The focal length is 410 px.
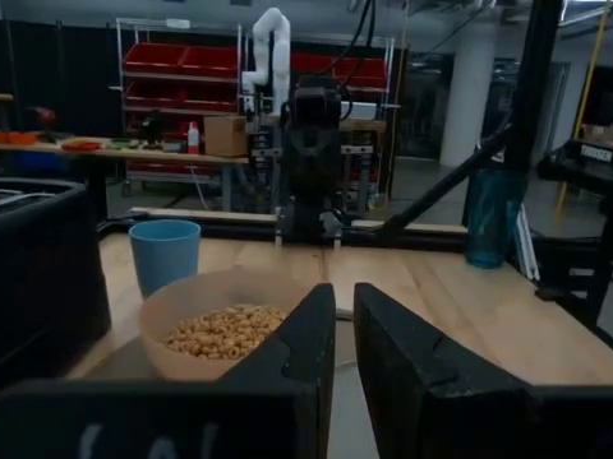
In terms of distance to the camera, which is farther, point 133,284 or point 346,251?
point 346,251

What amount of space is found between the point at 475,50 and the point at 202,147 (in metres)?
4.00

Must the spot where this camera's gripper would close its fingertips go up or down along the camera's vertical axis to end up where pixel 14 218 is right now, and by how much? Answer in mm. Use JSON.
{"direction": "up", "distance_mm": 29}

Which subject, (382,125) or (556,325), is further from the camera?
(382,125)

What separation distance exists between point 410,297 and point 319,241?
9.56 inches

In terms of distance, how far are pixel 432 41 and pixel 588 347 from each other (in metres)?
5.44

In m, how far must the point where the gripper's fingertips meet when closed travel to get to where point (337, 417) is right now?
0.27

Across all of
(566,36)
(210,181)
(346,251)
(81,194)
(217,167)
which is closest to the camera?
(81,194)

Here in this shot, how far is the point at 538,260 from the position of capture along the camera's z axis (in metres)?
0.78

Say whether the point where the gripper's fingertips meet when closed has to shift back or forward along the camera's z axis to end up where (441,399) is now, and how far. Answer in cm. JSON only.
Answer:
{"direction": "back", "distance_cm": 5.4}

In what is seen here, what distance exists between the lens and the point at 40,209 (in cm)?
35.4

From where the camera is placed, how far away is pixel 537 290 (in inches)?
24.97

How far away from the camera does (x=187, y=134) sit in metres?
3.06

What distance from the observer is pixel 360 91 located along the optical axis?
4560 mm

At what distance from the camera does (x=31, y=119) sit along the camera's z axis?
320.7 cm

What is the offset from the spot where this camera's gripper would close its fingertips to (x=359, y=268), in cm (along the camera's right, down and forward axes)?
(7.6, 4.4, 57.5)

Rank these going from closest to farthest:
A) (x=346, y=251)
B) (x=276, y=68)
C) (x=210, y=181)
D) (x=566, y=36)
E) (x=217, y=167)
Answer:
(x=346, y=251) < (x=276, y=68) < (x=217, y=167) < (x=210, y=181) < (x=566, y=36)

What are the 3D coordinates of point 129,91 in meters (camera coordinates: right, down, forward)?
(-1.889, -1.481, 4.442)

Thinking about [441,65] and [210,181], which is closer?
[210,181]

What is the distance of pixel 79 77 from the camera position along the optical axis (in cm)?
439.0

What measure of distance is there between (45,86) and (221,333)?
16.440 feet

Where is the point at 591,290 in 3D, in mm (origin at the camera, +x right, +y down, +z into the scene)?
(557, 118, 789)

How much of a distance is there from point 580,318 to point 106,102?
4839 mm

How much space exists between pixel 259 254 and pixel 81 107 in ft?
14.86

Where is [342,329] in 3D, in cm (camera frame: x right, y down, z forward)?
(4.3, 11.9, 49.0)

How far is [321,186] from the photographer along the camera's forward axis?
74.8cm

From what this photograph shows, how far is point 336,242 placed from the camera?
2.529 feet
